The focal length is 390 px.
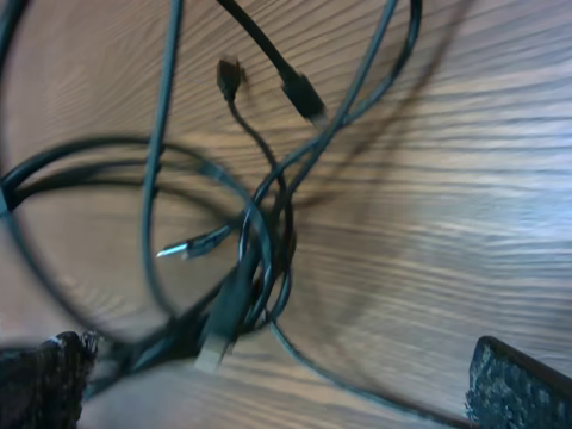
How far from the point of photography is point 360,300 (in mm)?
221

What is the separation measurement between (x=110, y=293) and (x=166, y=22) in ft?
0.97

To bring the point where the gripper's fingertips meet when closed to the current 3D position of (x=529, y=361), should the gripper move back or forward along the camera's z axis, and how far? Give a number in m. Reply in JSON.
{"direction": "back", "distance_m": 0.018}

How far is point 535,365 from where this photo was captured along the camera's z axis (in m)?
0.08

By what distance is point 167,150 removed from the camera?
0.36 metres

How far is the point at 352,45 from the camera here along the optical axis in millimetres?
224

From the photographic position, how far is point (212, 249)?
313 mm

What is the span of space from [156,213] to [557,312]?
12.62 inches

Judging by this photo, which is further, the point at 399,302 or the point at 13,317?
the point at 13,317

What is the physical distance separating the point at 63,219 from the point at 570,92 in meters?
0.58

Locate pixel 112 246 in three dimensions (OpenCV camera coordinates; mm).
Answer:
(-197, 36, 438)

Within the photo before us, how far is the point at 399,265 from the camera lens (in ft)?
0.67

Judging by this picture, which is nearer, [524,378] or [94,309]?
[524,378]

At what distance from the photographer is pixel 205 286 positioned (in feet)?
1.05

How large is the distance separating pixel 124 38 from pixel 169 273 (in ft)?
0.86

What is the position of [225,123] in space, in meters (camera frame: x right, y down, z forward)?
(-0.047, -0.071, 0.301)

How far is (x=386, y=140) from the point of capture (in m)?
0.21

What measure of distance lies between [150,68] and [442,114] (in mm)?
300

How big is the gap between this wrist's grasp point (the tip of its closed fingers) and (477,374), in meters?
0.05

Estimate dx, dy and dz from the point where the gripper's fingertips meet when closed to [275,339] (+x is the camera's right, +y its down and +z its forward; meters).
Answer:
(-0.006, 0.051, 0.171)

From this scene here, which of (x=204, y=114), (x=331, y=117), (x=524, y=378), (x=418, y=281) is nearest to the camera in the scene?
(x=524, y=378)

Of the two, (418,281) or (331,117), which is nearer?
(418,281)

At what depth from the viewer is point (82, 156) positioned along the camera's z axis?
492 millimetres

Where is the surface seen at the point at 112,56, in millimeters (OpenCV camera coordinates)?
(-199, -181, 439)

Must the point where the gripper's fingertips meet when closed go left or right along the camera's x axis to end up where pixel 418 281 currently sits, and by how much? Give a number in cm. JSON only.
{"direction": "right", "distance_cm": 6.9}

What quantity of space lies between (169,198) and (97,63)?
0.24m

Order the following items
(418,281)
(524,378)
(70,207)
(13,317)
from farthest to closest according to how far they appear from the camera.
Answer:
(13,317) > (70,207) > (418,281) > (524,378)
